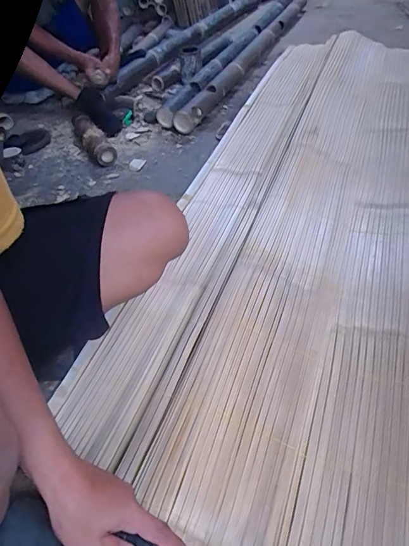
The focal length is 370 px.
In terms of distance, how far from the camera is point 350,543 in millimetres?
473

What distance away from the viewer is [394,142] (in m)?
1.22

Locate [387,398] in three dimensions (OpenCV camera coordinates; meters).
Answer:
(0.290, 0.199, 0.593)

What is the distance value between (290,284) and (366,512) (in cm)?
37.4

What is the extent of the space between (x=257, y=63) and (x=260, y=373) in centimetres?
175.5

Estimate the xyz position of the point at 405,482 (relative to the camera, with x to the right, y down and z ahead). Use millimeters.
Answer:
(275, 286, 510)

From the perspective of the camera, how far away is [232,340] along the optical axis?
2.117 feet

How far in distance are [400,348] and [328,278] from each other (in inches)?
7.16

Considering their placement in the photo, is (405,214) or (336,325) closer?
(336,325)

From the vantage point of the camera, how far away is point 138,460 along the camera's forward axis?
1.726 feet

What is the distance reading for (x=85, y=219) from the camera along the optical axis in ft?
1.53

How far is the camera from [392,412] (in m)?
0.58

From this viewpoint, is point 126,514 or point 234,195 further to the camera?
point 234,195

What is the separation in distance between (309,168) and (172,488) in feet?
2.92

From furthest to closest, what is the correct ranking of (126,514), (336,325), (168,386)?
(336,325) > (168,386) > (126,514)

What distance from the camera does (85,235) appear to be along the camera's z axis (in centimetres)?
46.2

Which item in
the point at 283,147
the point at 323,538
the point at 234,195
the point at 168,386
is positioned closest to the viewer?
the point at 323,538

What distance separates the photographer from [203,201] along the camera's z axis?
1034 mm

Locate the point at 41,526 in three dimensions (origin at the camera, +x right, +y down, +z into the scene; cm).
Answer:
(-19.5, 30.3, 44.6)

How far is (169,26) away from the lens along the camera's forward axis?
2.28m

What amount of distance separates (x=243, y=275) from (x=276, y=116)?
877 mm

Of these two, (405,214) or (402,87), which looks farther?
(402,87)

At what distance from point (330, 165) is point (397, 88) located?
0.68 meters
